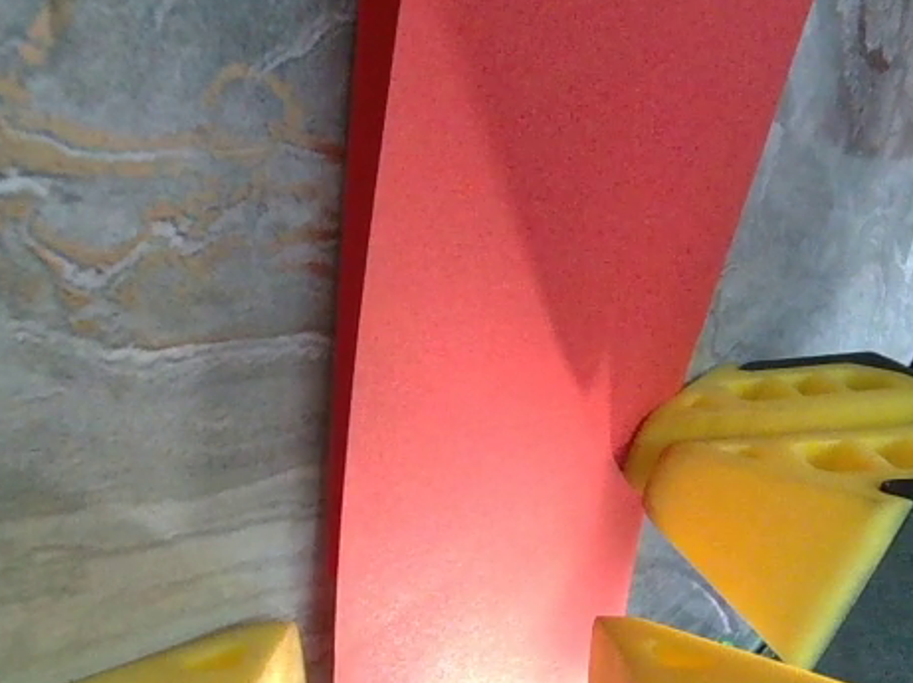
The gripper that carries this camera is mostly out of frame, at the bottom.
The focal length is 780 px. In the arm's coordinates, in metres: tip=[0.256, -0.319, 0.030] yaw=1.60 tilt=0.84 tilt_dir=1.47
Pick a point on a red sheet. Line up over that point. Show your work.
Red sheet: at (595, 42)
Spot straight below the gripper: (359, 598)
Error right in the image: about 0.041 m
Error up in the image: about 0.064 m
Image right, in the arm's axes = (cos(yaw), sin(yaw)) = (cos(1.60), sin(1.60)) = (-0.029, 1.000)
Image up, in the arm's axes = (-sin(yaw), cos(yaw)) = (-1.000, -0.029)
Move = error right * image right + error up * image up = 0.041 * (-0.029, 1.000) + 0.064 * (-1.000, -0.029) = (-0.065, 0.039) m
Goal = tip + move = (0.256, -0.319) + (-0.065, 0.039) = (0.191, -0.280) m
Distance to move = sqrt((-0.065)^2 + 0.039^2) = 0.076 m
Lined up before the move (within 0.02 m)? 0.076 >= 0.02, so no
